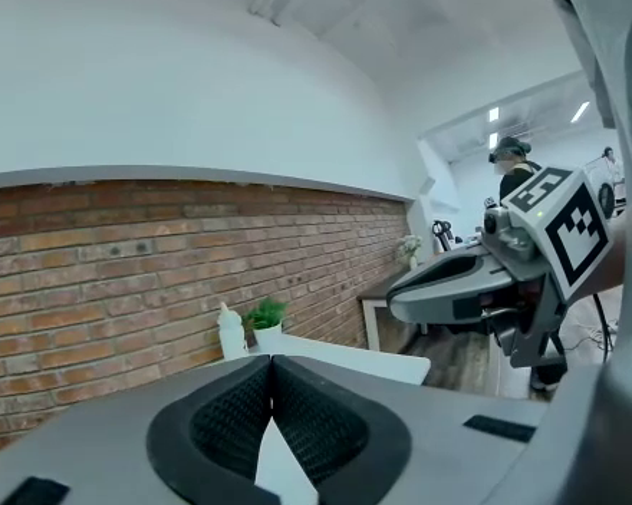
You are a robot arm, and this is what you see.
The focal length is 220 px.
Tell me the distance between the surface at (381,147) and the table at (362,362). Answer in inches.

As the crow flies, the surface at (381,147) to the table at (362,362) is 76.5 inches.

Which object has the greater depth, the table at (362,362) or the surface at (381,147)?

For the table at (362,362) versus the surface at (381,147), the deeper object is the surface at (381,147).

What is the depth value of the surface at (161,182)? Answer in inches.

Looking through the camera, the surface at (161,182) is about 25.9 inches away.

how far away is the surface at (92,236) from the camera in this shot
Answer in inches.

The distance between the lens and the surface at (92,236) is 18.0 inches.

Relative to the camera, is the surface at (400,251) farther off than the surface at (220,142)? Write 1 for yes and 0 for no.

1

